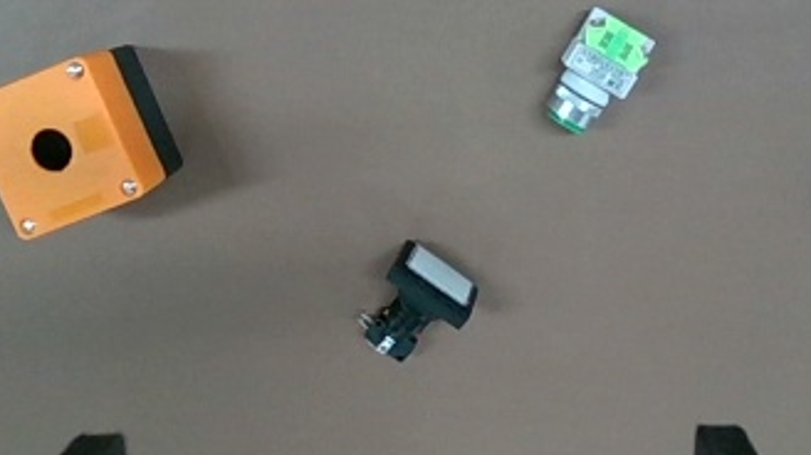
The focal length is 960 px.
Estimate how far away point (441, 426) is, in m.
0.57
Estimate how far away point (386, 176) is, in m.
0.54
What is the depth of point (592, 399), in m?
0.56
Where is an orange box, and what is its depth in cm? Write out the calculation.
Pixel: (70, 139)
Edge pixels: (44, 73), (101, 210)
Span in the image = √((101 − 44)² + (210 − 73)²) = 148 px
Actual span ≈ 7.4 cm
Distance from the camera = focal length × actual span / span in the image = 960 × 7.4 / 148 = 48.0 cm
